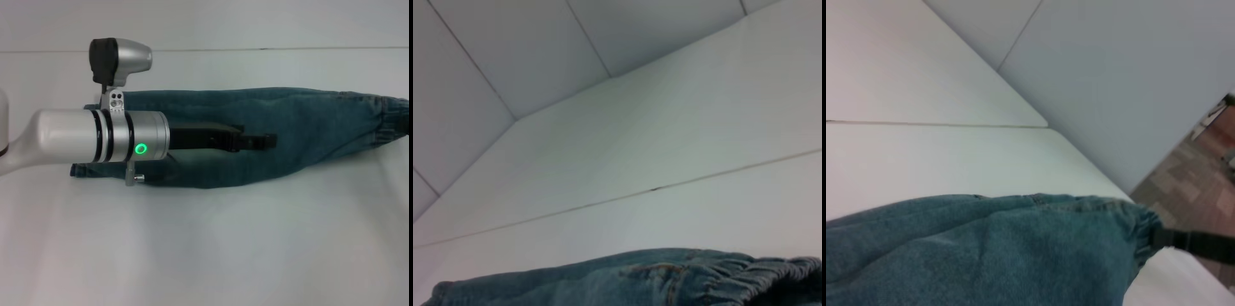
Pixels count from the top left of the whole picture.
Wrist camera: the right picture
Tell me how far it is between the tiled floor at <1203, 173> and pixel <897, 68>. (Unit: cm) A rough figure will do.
Estimated: 519 cm.
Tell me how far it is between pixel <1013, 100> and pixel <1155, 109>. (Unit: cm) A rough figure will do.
Estimated: 26 cm.
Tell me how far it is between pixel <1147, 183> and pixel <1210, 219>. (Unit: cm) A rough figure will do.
Estimated: 75 cm.
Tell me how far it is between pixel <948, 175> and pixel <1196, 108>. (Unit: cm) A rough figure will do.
Estimated: 45 cm.
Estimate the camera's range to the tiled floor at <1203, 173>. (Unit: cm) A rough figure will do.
The depth is 509 cm.
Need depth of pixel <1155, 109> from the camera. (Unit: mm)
It's roughly 683 mm from the lens.
